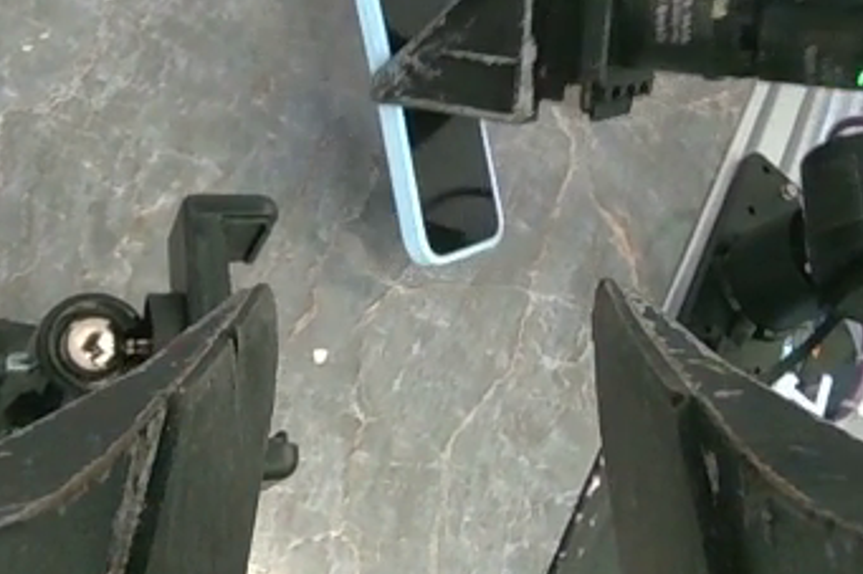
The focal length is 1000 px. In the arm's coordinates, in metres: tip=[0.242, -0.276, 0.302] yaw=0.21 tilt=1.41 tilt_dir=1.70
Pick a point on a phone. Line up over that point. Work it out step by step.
Phone: at (439, 152)
Going straight down, the gripper lands at: (93, 561)
Error right in the image ≈ 0.118 m
Error up in the image ≈ 0.181 m
Image right, in the arm's axes = (cos(yaw), sin(yaw)) = (cos(0.21), sin(0.21)) = (0.978, 0.208)
Image up, in the arm's axes = (-sin(yaw), cos(yaw)) = (-0.208, 0.978)
Move = error right * image right + error up * image up = 0.118 * (0.978, 0.208) + 0.181 * (-0.208, 0.978) = (0.078, 0.202) m
Goal = tip + move = (0.242, -0.276) + (0.078, 0.202) = (0.320, -0.074) m
Length of the move = sqrt(0.078^2 + 0.202^2) = 0.217 m
Already lined up (within 0.02 m)? 0.217 >= 0.02, so no
